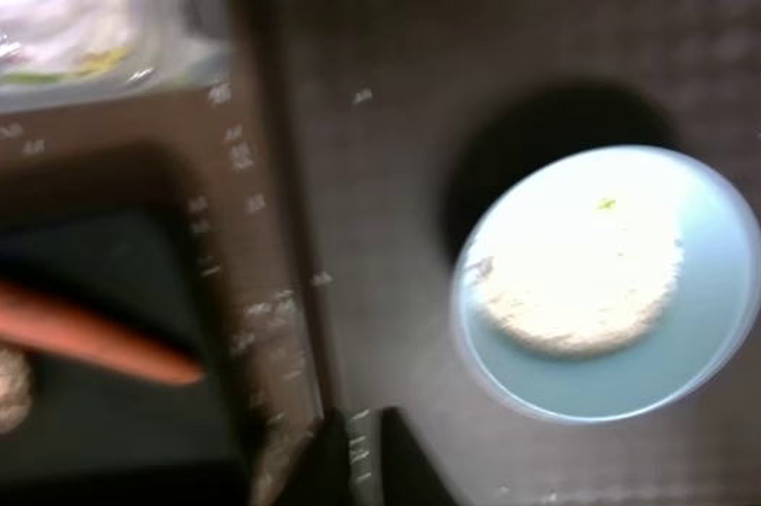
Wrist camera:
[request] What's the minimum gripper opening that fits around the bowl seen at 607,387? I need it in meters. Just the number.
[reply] 0.154
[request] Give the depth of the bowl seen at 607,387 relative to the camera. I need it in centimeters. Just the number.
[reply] 24.6
